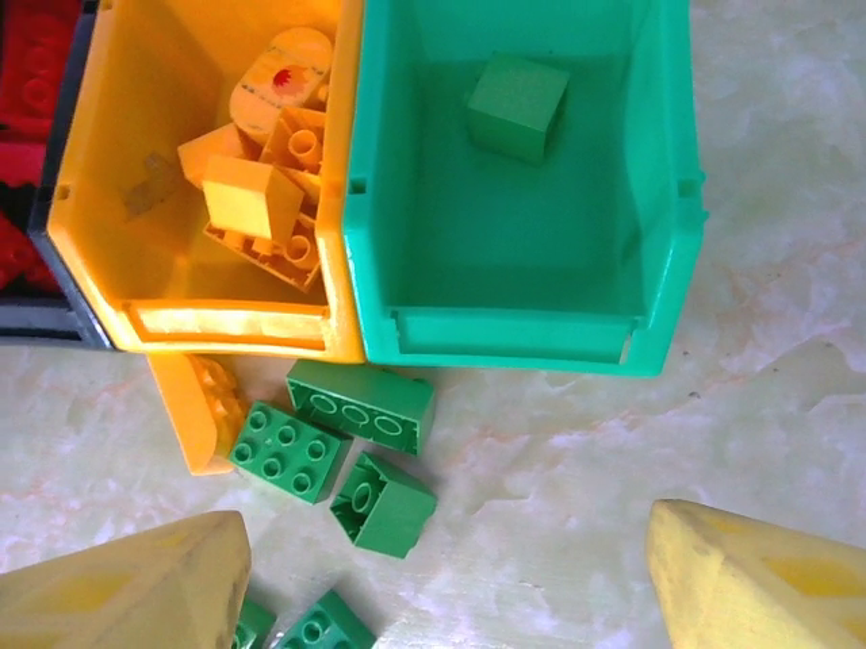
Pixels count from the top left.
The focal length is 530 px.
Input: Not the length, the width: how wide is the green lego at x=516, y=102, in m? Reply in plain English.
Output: 0.040 m wide.
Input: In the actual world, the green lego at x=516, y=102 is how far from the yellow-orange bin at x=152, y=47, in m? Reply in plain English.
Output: I'd say 0.173 m.
